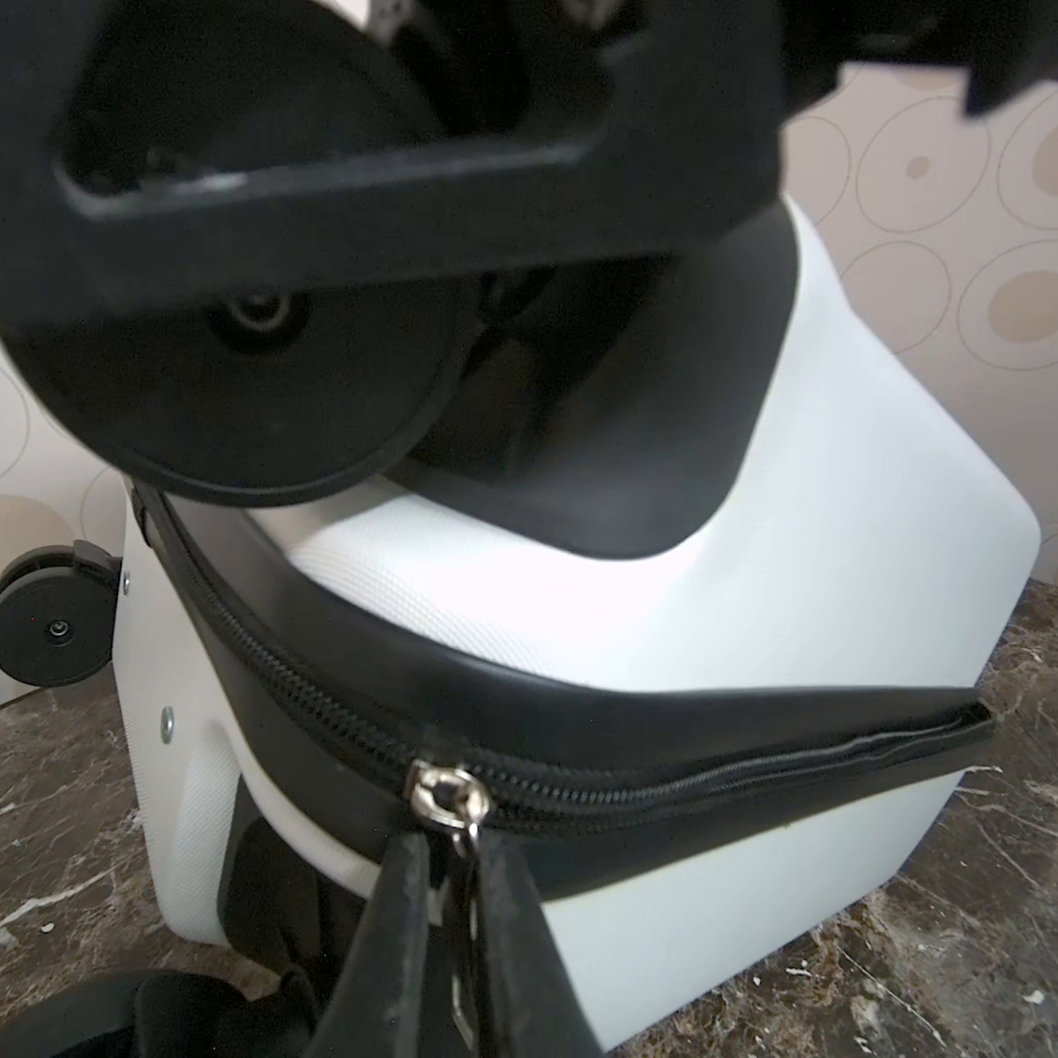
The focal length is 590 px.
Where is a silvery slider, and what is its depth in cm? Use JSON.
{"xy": [449, 796], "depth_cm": 9.6}
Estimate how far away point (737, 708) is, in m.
0.120
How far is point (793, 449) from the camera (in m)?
0.121
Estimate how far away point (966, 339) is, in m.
0.575
